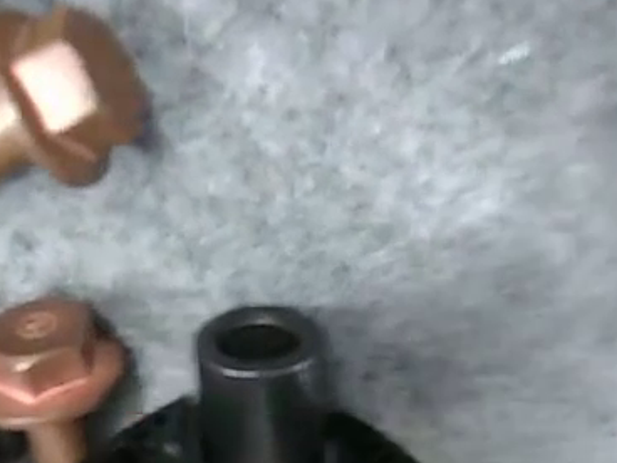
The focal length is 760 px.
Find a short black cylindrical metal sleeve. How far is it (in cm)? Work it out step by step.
Location: (262, 393)
Edges: (202, 433), (324, 429)
Size in the image = sqrt((324 - 202)**2 + (433 - 429)**2) = 122 px
Real size ~ 1.8 cm
Distance from the camera = focal length * real size / size in the image = 760 * 1.8 / 122 = 11.2 cm
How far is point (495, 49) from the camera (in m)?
0.096
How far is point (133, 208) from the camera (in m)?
0.109
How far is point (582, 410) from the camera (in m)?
0.123
